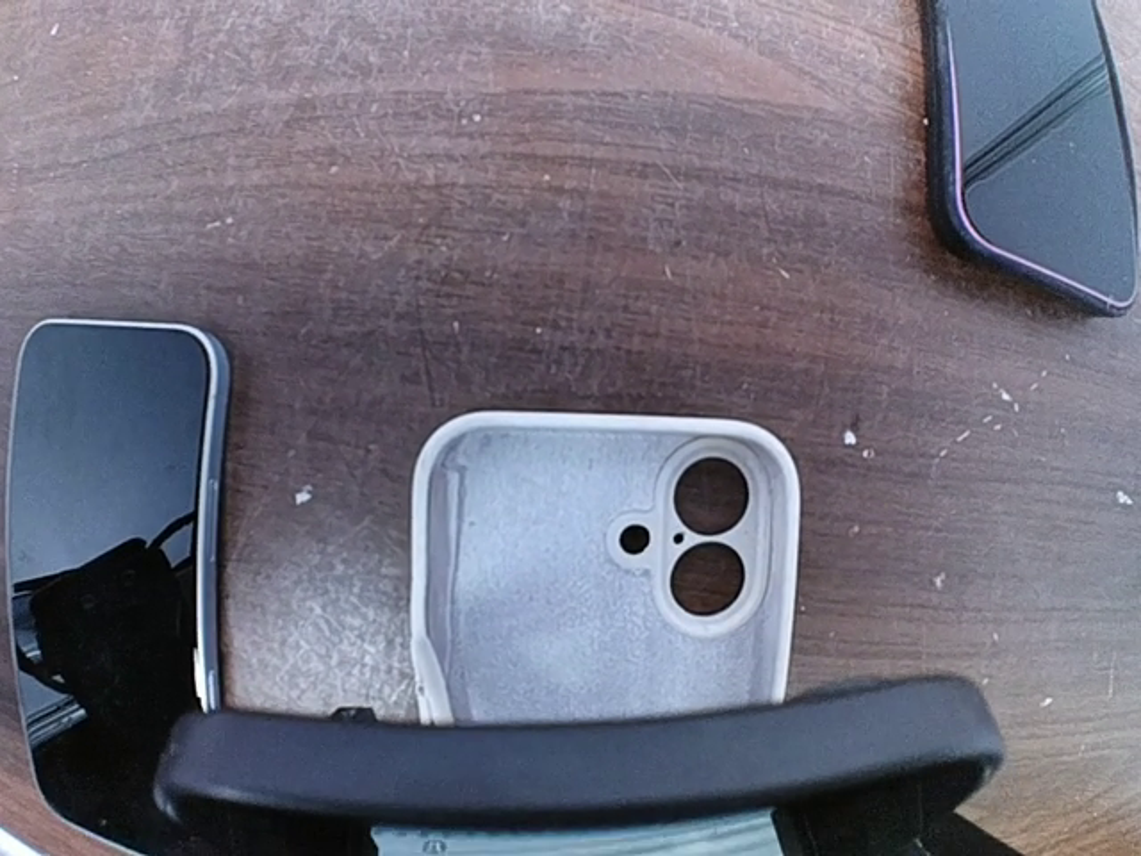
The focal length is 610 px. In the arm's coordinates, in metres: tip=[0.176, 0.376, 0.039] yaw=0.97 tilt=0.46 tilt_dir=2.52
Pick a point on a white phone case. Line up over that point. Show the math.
White phone case: pixel (541, 625)
Where the gripper would land: (587, 684)
Gap right in the image ≈ -0.009 m
Gap up in the image ≈ 0.015 m
Image right, in the arm's axes = (cos(yaw), sin(yaw)) = (cos(0.97), sin(0.97)) = (0.565, 0.825)
Image up, in the arm's axes = (-sin(yaw), cos(yaw)) = (-0.825, 0.565)
Move = gap right × image right + gap up × image up = -0.009 × (0.565, 0.825) + 0.015 × (-0.825, 0.565) = (-0.017, 0.001) m
New position = tip + move = (0.176, 0.376) + (-0.017, 0.001) = (0.159, 0.377) m
Length of the move = √((-0.017)² + 0.001²) = 0.017 m
Lined up already (within 0.02 m)? 0.017 < 0.02, so yes
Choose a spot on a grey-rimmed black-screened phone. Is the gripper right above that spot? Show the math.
Grey-rimmed black-screened phone: pixel (120, 400)
Where the gripper would land: (587, 684)
Gap right in the image ≈ -0.109 m
Gap up in the image ≈ 0.064 m
Image right, in the arm's axes = (cos(yaw), sin(yaw)) = (cos(0.97), sin(0.97)) = (0.565, 0.825)
Image up, in the arm's axes = (-sin(yaw), cos(yaw)) = (-0.825, 0.565)
Move = gap right × image right + gap up × image up = -0.109 × (0.565, 0.825) + 0.064 × (-0.825, 0.565) = (-0.114, -0.054) m
New position = tip + move = (0.176, 0.376) + (-0.114, -0.054) = (0.062, 0.322) m
Length of the move = √((-0.114)² + (-0.054)²) = 0.126 m
Lined up (within 0.02 m)? 0.126 ≥ 0.02, so no
